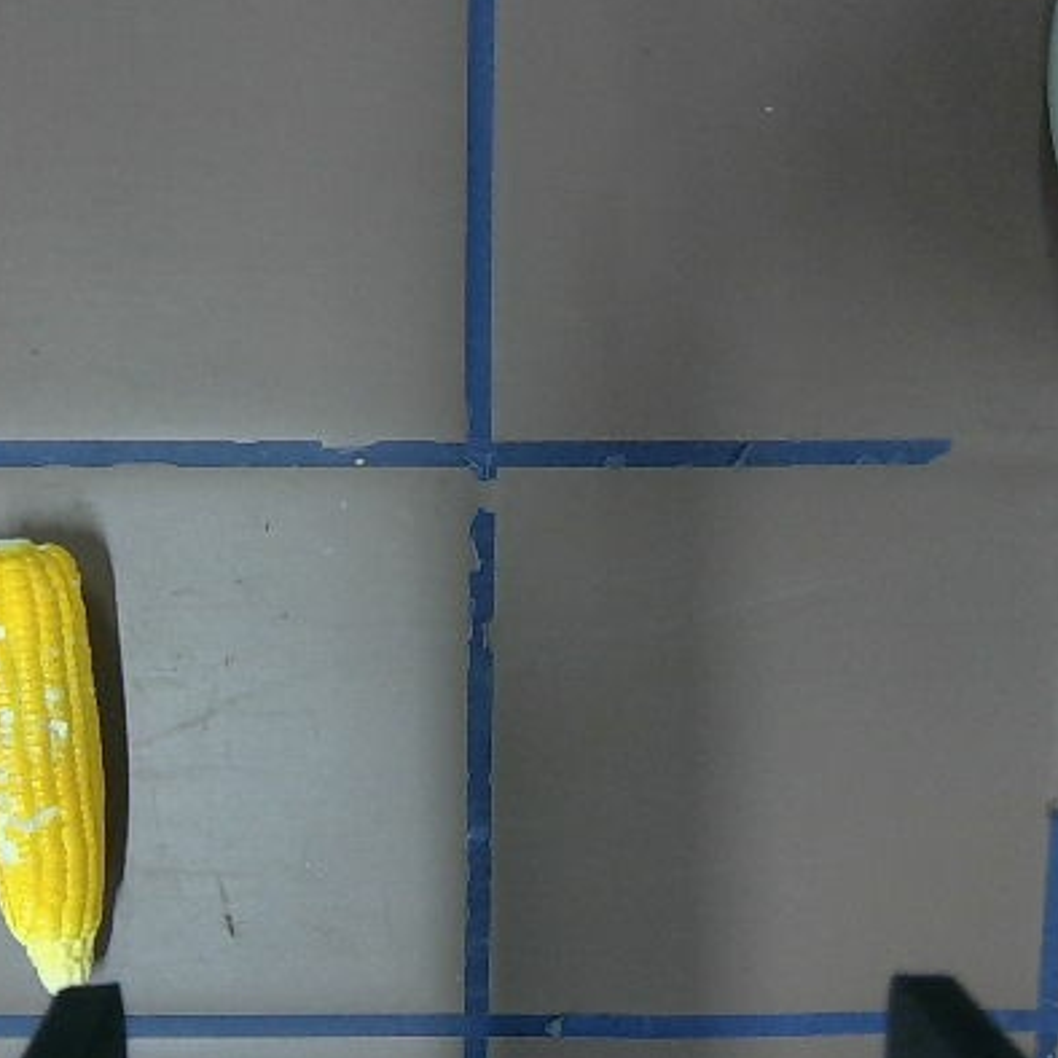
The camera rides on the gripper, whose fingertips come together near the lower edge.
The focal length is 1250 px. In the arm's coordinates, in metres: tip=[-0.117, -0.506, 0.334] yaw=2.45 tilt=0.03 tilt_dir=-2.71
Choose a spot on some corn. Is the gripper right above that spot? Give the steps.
Corn: pixel (20, 627)
Going straight down, the gripper lands at: (424, 637)
Error right in the picture ≈ -0.148 m
Error up in the picture ≈ 0.015 m
Picture right, in the arm's axes = (cos(yaw), sin(yaw)) = (cos(2.45), sin(2.45)) = (-0.770, 0.638)
Picture up, in the arm's axes = (-sin(yaw), cos(yaw)) = (-0.638, -0.770)
Move = error right * picture right + error up * picture up = -0.148 * (-0.770, 0.638) + 0.015 * (-0.638, -0.770) = (0.104, -0.106) m
Goal = tip + move = (-0.117, -0.506) + (0.104, -0.106) = (-0.013, -0.612) m
Length of the move = sqrt(0.104^2 + (-0.106)^2) = 0.148 m
Lined up (within 0.02 m)? 0.148 >= 0.02, so no
